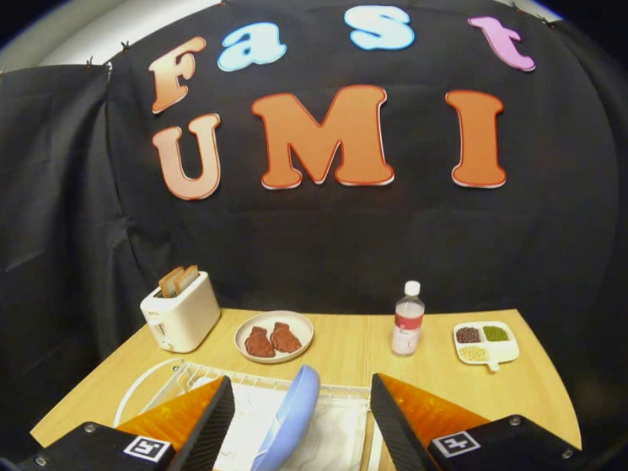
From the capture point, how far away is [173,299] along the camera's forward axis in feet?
1.774

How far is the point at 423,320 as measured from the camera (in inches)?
24.56

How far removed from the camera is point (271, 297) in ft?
2.761

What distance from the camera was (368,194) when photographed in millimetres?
671

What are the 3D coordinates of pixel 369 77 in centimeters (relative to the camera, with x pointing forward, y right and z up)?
(57.7, 14.3, 46.3)

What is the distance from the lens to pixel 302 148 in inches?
26.70

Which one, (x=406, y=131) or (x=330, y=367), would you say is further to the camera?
(x=406, y=131)

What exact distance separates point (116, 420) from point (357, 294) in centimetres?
71.1

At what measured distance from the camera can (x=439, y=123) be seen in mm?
570

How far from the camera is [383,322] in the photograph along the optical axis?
64.0 centimetres

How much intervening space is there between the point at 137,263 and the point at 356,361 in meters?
0.897

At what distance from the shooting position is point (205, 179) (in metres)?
0.777

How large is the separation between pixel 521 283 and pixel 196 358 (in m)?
0.888

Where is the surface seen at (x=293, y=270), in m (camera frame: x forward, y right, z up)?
(0.791, -0.058, -0.117)

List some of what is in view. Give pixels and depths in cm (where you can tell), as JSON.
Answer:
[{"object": "light blue plate", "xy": [287, 418]}, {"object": "white toaster", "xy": [179, 311], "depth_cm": 53.5}, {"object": "small bottle", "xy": [407, 318], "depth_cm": 47.7}]

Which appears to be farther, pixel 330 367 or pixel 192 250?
pixel 192 250

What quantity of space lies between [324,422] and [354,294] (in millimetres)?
452
